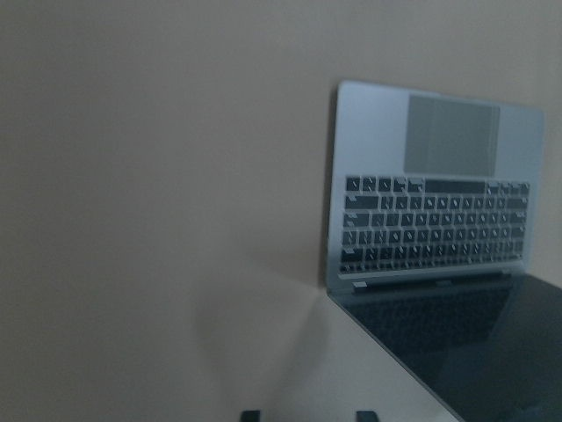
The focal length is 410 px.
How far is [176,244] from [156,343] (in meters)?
0.09

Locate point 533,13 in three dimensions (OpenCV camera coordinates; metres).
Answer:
(0.311, -0.246, 0.500)

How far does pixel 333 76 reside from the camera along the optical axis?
39.8 centimetres

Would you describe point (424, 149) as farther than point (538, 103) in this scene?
No

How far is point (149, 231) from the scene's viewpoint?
346 mm

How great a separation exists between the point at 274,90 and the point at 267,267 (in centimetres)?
16.6

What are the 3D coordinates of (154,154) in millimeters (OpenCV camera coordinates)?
(-105, -49, 341)

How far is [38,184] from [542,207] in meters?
0.58

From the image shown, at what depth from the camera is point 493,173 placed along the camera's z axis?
488 millimetres

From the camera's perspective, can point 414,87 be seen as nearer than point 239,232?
No

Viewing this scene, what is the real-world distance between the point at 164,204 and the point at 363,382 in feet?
0.96

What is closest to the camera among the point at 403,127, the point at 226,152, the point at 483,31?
the point at 226,152

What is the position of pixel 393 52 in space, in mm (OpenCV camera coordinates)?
(117, -167, 423)

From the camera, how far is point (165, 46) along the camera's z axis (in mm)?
335

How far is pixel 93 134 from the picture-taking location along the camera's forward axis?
1.052 ft

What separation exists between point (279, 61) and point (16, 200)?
246 mm

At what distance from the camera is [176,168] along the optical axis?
34.8 centimetres

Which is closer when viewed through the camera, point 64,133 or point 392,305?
point 64,133

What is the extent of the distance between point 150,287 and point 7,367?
0.394ft

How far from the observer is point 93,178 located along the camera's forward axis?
1.063 ft

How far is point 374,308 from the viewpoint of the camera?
0.39m

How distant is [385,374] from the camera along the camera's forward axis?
0.47 meters

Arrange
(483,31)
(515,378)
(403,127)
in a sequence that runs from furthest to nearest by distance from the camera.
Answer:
(483,31) → (403,127) → (515,378)
